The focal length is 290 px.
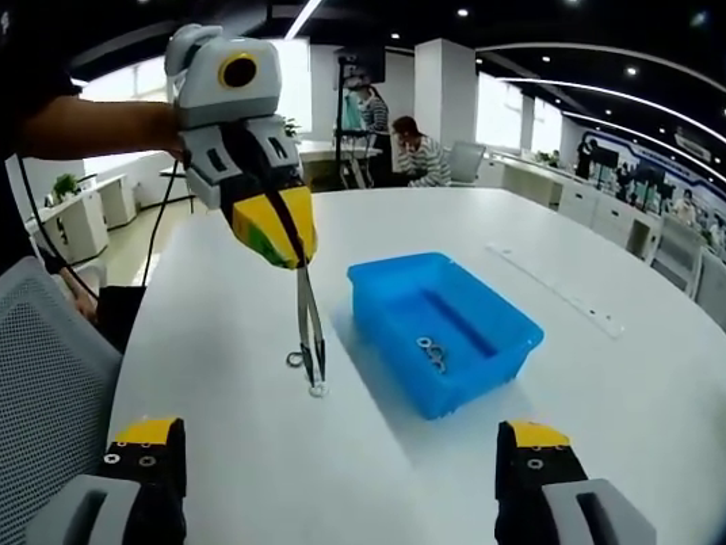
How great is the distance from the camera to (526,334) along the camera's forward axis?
22.2cm

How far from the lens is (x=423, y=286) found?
34.3 cm

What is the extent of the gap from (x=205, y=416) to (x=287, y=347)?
0.339 feet

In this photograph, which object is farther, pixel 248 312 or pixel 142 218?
pixel 142 218

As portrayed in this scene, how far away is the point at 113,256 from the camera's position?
6.764 ft

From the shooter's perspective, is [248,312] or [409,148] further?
[409,148]

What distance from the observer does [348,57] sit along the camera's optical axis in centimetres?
157.3

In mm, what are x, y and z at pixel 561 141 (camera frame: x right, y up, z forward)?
(4295, 2901, 4603)

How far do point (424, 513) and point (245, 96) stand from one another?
0.985 ft

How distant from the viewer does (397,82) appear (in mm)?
3816

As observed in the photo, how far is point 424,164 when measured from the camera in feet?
6.777

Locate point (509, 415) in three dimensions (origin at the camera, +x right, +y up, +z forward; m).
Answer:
(0.125, -0.116, 0.194)

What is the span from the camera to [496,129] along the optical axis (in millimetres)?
4451

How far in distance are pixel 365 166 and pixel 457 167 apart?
0.796 metres

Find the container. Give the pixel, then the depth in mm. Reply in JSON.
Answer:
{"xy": [496, 319], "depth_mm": 258}

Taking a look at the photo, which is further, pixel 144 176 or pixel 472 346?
pixel 144 176

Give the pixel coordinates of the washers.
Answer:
(300, 364)

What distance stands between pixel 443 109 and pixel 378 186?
90.15 inches

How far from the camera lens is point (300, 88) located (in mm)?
3560
